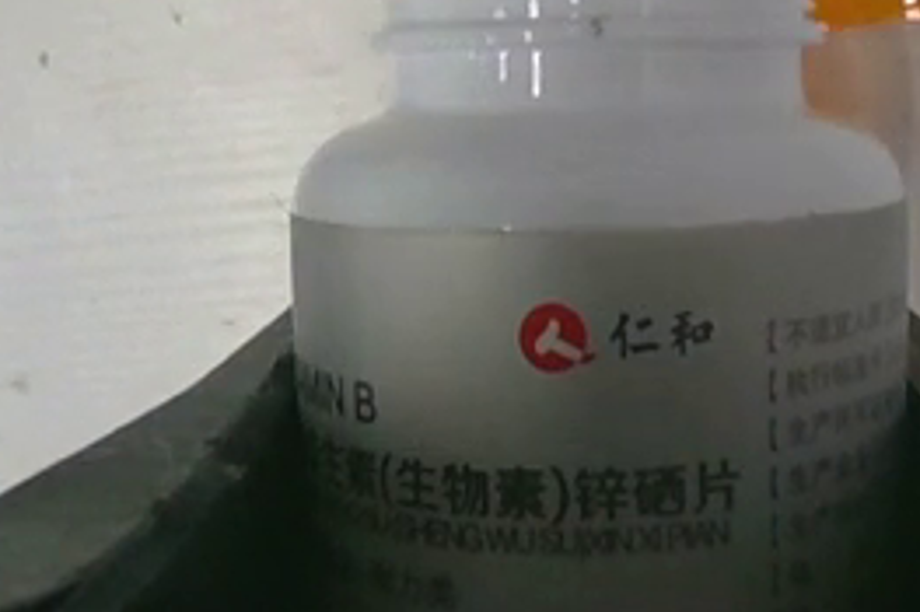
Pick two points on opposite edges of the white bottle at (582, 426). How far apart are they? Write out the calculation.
Real size ≈ 4.5 cm
Opposite edges: (309, 426), (897, 426)
Apparent size = 897 - 309 = 588 px
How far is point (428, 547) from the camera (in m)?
0.095
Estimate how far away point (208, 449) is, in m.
0.095
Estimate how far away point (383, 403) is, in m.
0.097
